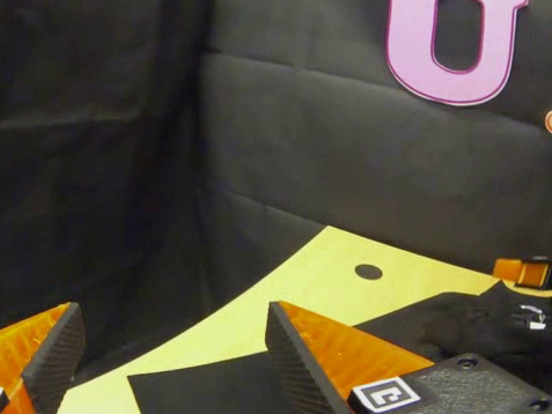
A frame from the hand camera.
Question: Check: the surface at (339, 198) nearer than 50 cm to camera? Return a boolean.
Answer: false

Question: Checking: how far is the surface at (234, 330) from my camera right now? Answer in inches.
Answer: It's roughly 17.2 in from the lens.

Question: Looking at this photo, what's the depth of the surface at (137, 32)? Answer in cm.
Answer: It's about 55.9 cm away.

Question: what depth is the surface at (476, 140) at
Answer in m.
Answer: Somewhere near 0.656 m.

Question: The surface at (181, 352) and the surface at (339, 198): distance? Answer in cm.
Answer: approx 54.3 cm

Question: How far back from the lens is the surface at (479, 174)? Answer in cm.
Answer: It's 66.9 cm away.

